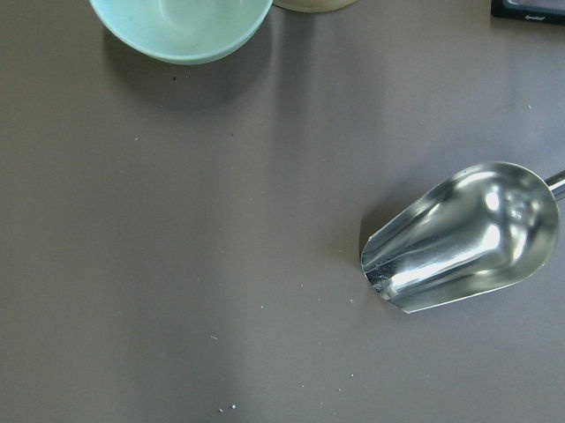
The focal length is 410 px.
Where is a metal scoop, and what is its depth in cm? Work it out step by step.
Pixel: (483, 229)
Edges: (450, 178), (485, 293)
Size in pixels = √((485 - 450)² + (293 - 178)²) = 120 px
Real size ≈ 9.8 cm
Distance from the camera = focal length × real size / size in pixels = 410 × 9.8 / 120 = 33.5 cm
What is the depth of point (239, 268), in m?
0.339
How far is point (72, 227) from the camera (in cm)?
33.1
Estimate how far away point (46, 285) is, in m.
0.331
